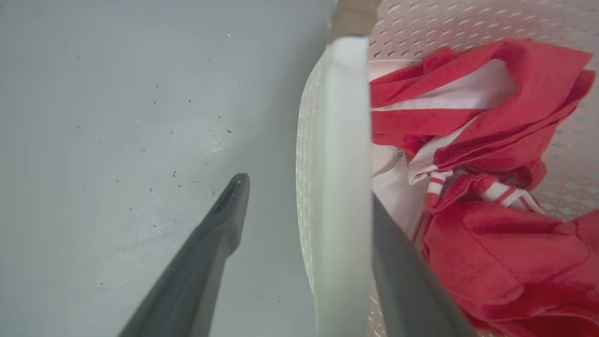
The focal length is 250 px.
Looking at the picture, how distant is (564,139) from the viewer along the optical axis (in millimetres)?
231

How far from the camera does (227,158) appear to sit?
232mm

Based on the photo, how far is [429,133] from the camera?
185mm

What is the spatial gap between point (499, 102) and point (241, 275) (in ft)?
0.87

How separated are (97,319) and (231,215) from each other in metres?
0.28

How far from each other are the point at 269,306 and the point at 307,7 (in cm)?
29.9

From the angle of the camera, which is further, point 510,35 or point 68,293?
point 68,293

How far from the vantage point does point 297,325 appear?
0.889 feet

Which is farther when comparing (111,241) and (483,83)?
(111,241)

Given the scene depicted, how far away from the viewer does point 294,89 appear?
0.746 feet

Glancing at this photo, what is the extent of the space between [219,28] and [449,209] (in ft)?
0.80

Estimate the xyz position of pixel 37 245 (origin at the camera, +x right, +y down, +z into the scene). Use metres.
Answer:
(-0.254, 0.075, 0.228)

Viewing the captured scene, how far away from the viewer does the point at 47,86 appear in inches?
8.01

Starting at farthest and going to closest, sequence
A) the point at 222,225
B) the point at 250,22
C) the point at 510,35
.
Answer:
the point at 250,22
the point at 510,35
the point at 222,225

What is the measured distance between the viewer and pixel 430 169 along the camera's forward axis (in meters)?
0.20

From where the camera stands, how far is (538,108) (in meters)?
0.16

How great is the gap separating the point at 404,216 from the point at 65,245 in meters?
0.33

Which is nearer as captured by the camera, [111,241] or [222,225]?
[222,225]

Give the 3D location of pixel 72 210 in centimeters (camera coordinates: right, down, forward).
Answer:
(-21.3, 3.9, 22.6)

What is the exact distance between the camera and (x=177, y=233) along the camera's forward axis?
0.787ft

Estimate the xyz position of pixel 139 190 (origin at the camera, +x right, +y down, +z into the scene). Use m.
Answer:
(-0.149, 0.021, 0.229)

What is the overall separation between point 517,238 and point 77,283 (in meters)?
0.39

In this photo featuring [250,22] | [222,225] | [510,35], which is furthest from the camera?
[250,22]
